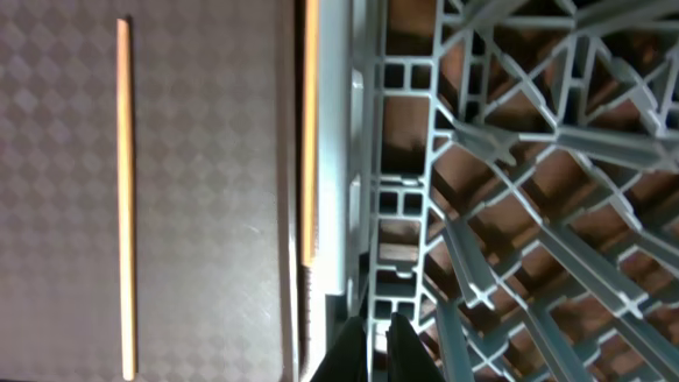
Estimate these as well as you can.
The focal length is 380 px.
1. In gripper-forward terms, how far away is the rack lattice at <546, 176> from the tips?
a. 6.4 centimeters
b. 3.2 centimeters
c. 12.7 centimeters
c
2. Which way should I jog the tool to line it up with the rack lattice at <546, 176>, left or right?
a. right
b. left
a
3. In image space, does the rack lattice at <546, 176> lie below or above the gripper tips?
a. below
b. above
b
